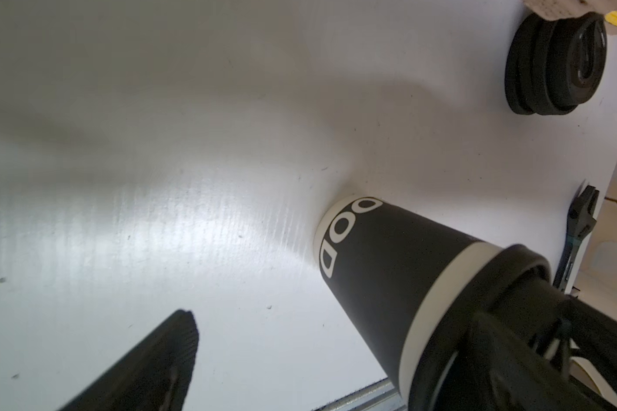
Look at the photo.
Question: How far the fingers are from the cup at (386, 279)?
a: 106 millimetres b: 49 millimetres
Answer: b

